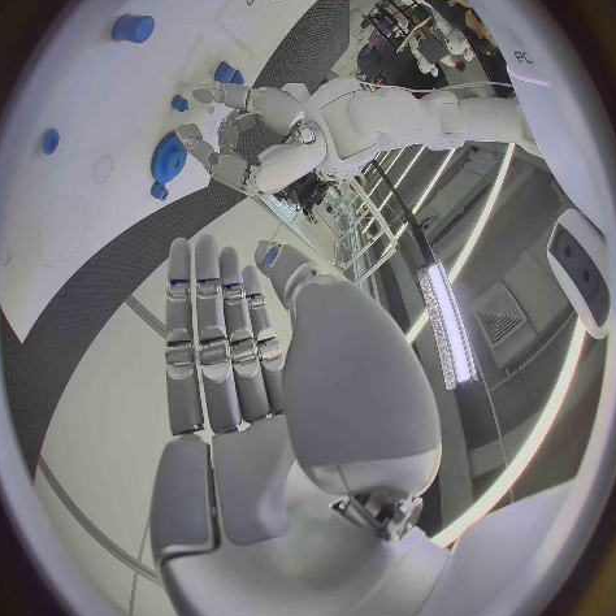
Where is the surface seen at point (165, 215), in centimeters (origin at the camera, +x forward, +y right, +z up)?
(23.0, -25.0, 13.3)

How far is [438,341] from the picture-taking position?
0.478 meters

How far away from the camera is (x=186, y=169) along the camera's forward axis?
0.213 m

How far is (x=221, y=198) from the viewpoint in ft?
1.447

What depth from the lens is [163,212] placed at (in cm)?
21.9

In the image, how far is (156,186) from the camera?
0.162 metres

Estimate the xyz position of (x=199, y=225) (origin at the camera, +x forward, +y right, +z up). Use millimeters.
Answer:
(407, -299, 184)

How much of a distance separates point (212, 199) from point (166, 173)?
0.257m

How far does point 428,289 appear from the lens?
1.796 feet

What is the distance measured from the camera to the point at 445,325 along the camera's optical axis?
1.571ft

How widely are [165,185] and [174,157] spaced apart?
5.4 cm

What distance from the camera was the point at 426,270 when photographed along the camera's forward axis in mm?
561

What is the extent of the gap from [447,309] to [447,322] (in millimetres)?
36

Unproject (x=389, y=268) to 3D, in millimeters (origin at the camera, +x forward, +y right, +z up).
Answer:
(2294, 1146, 445)

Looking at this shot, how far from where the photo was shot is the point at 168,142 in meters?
0.132
